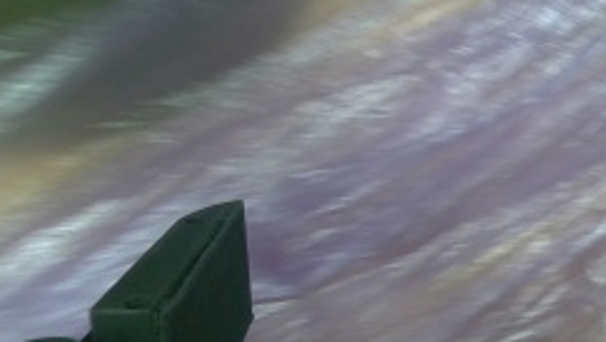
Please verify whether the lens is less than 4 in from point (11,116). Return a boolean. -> False
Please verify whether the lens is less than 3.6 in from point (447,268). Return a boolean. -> False
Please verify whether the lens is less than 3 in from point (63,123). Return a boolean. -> False
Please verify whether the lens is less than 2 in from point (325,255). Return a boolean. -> False
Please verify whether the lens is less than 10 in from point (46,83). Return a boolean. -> True
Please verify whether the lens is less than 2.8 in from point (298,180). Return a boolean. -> False
